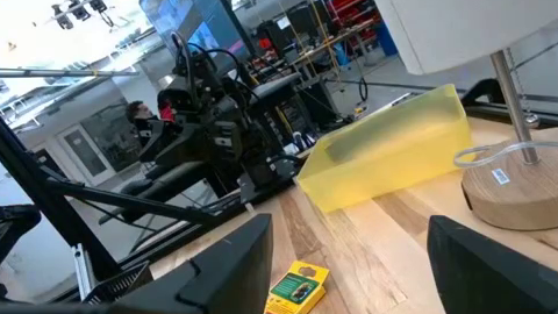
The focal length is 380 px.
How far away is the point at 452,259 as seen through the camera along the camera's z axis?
0.276ft

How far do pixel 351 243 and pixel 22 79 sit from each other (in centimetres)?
502.8

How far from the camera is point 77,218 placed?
0.74 m

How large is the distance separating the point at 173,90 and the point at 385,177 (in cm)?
34.5

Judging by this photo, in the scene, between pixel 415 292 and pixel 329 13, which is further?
pixel 329 13

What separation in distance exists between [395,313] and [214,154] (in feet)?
1.22

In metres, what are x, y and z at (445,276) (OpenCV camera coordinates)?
(0.041, 0.029, 0.089)

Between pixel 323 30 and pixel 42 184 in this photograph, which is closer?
pixel 42 184

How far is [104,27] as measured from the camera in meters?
4.58

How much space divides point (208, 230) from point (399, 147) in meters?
0.44

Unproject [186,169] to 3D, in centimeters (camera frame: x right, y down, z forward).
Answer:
(-28.8, 3.9, 121.9)

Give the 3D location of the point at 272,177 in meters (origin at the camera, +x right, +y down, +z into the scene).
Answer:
(-0.011, 0.041, 0.765)

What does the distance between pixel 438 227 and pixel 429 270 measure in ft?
0.95

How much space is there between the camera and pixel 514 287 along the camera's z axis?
0.06 m

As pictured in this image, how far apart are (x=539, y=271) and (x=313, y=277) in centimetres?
37.3

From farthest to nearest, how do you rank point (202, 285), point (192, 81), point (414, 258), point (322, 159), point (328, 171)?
1. point (322, 159)
2. point (192, 81)
3. point (328, 171)
4. point (414, 258)
5. point (202, 285)

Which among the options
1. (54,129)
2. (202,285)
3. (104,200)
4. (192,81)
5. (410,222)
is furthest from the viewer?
(54,129)

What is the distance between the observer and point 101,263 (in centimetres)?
76.4

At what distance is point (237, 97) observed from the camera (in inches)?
28.47

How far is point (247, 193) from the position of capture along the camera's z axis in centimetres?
76.9

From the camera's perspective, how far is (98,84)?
15.441 ft

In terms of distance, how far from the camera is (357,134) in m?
0.70

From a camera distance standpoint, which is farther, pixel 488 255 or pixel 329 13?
pixel 329 13
